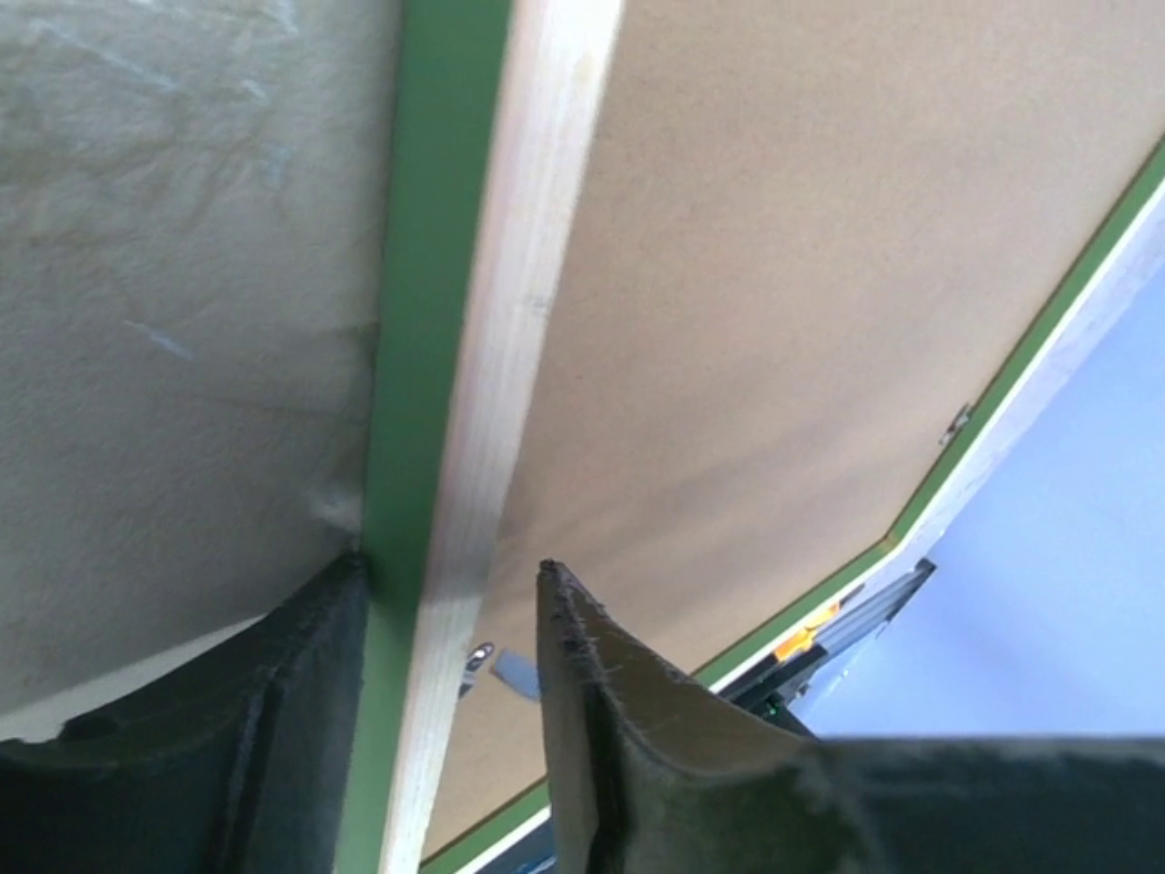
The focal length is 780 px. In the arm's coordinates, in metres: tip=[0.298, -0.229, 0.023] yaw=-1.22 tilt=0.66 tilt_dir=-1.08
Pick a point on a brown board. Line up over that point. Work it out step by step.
Brown board: at (863, 164)
Spot straight below the gripper: (450, 572)
Gap right in the picture ≈ 0.112 m
Gap up in the picture ≈ 0.051 m
Picture right, in the arm's axes = (cos(yaw), sin(yaw)) = (cos(-1.22), sin(-1.22)) = (0.344, -0.939)
Picture up, in the arm's axes = (-sin(yaw), cos(yaw)) = (0.939, 0.344)
Move = gap right × picture right + gap up × picture up = 0.112 × (0.344, -0.939) + 0.051 × (0.939, 0.344) = (0.086, -0.088) m
Target = tip + move = (0.298, -0.229) + (0.086, -0.088) = (0.384, -0.317) m
Distance to move = √(0.086² + (-0.088)²) = 0.123 m
Lined up to begin with (within 0.02 m)? 0.123 ≥ 0.02, so no
